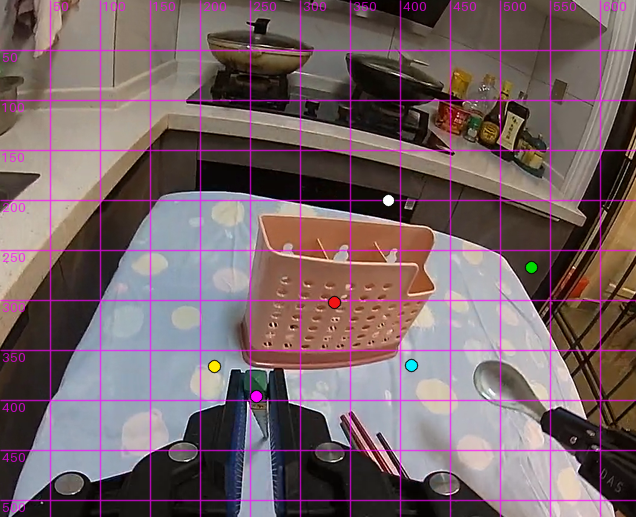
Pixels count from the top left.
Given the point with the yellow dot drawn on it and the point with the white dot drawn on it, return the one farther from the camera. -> That would be the point with the white dot drawn on it.
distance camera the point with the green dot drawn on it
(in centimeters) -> Looks like 117.2 cm.
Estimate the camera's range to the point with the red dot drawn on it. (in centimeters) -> The depth is 32.8 cm.
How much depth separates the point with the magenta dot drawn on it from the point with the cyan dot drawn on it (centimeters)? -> 30.6 cm behind.
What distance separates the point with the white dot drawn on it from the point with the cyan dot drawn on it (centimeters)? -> They're about 63.6 cm apart.
